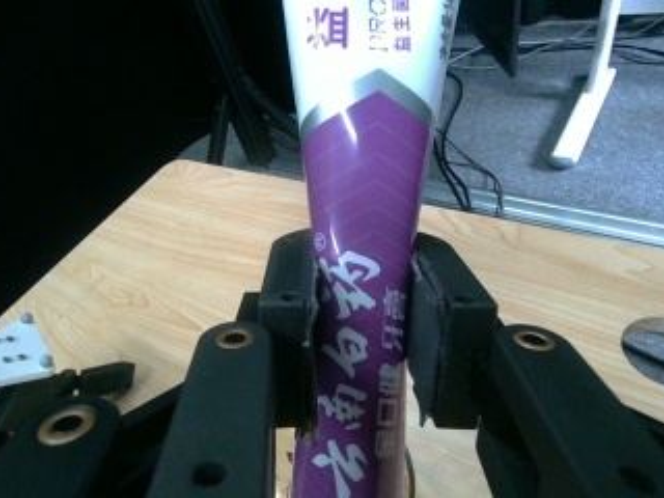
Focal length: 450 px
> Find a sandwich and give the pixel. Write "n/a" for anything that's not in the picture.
n/a
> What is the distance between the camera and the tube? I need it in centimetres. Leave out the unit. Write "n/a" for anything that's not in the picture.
9
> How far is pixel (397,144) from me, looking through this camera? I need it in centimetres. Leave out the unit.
8
